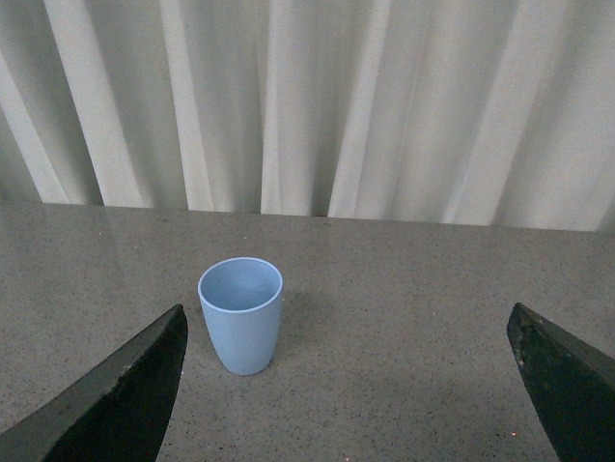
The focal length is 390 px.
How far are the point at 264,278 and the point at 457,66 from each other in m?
0.405

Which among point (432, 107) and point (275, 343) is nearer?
point (275, 343)

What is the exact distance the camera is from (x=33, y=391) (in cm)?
37.2

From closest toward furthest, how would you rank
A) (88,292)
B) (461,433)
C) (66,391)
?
(66,391), (461,433), (88,292)

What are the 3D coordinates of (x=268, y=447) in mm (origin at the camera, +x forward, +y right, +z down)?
(332, -34, 189)

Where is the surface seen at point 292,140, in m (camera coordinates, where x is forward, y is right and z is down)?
(0.601, -0.024, -0.140)

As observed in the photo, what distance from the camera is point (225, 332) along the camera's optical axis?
34.7cm

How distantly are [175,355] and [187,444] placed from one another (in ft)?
0.975

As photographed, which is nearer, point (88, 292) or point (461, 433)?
point (461, 433)

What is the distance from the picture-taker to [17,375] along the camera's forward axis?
38.8cm

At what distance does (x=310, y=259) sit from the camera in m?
0.575

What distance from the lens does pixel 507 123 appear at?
0.570 meters

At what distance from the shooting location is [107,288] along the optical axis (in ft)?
1.664

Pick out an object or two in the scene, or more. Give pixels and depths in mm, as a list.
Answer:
- blue cup [241, 312]: 329 mm

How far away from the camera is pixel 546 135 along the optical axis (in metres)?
0.592

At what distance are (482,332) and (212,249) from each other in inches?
15.33

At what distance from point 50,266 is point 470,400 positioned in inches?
22.39

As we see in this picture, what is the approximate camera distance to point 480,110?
571 mm
